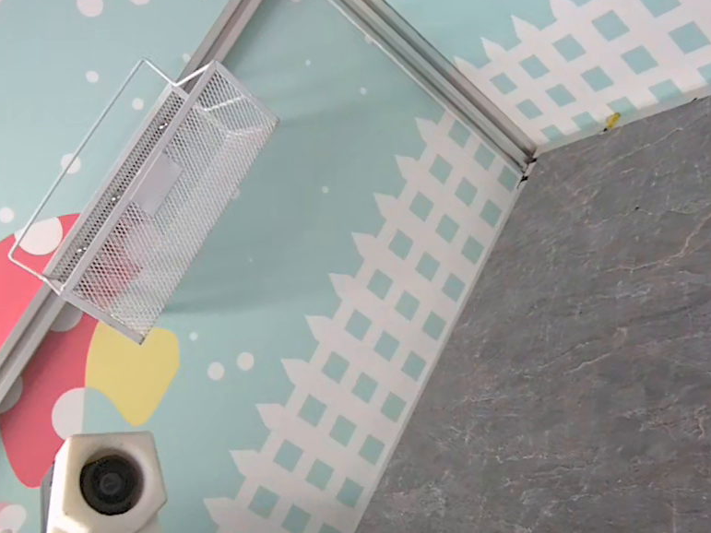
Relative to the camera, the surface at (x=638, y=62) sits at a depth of 69.3 centimetres.
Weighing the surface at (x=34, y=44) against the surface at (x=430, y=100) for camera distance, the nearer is the surface at (x=34, y=44).
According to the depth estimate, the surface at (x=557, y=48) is 74.1 centimetres from the camera.
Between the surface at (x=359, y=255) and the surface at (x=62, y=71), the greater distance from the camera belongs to the surface at (x=359, y=255).
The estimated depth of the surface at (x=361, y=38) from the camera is 84.6 centimetres.
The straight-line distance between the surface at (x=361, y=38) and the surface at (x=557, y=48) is 25.5 centimetres.
